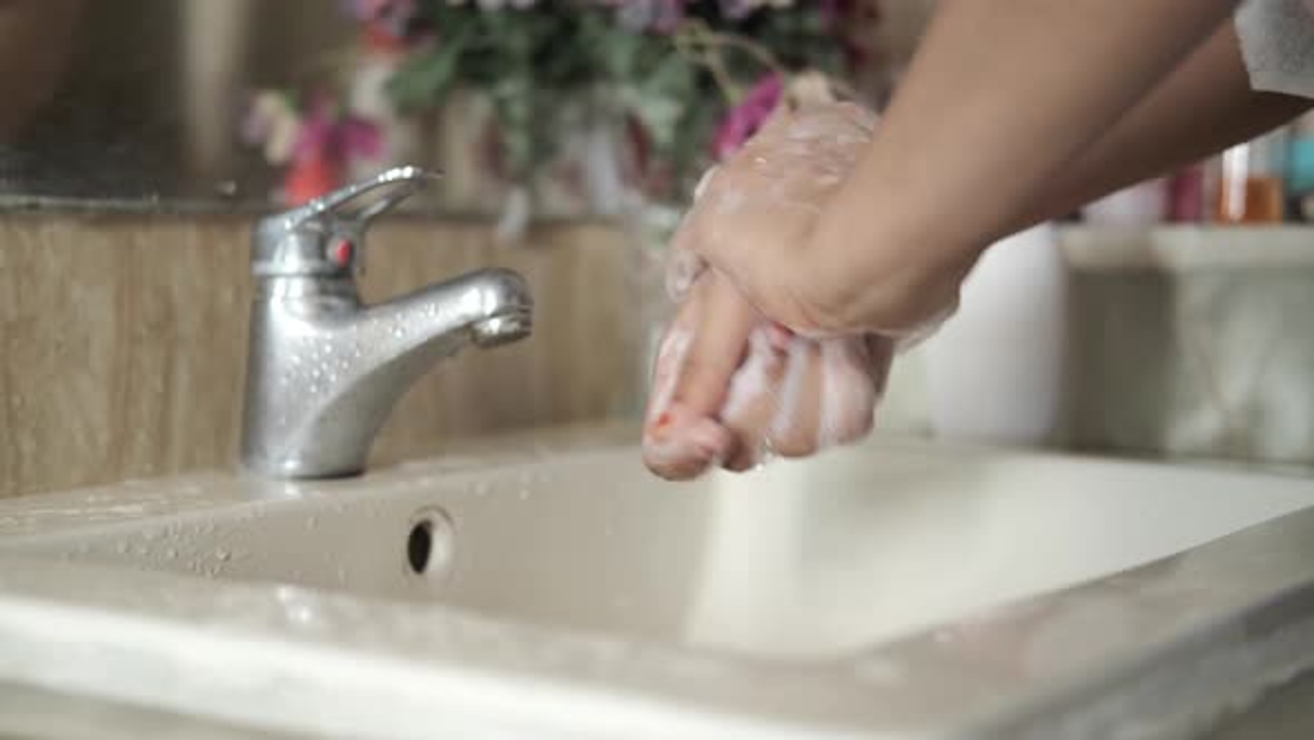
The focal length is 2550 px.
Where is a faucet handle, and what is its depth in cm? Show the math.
Pixel: (330, 226)
Edge pixels: (252, 268), (435, 172)
Span in the image = √((435 - 252)² + (268 - 172)²) = 207 px
Physical span ≈ 9.8 cm
Distance = focal length × physical span / span in the image = 2550 × 9.8 / 207 = 120.7 cm
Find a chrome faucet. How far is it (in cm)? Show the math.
Pixel: (348, 337)
Edge pixels: (248, 466), (435, 177)
Span in the image = √((435 - 248)² + (466 - 177)²) = 344 px
Physical span ≈ 16.4 cm
Distance = focal length × physical span / span in the image = 2550 × 16.4 / 344 = 121.6 cm
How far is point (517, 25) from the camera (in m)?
1.490
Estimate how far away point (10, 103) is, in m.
1.177
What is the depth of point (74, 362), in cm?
121.1
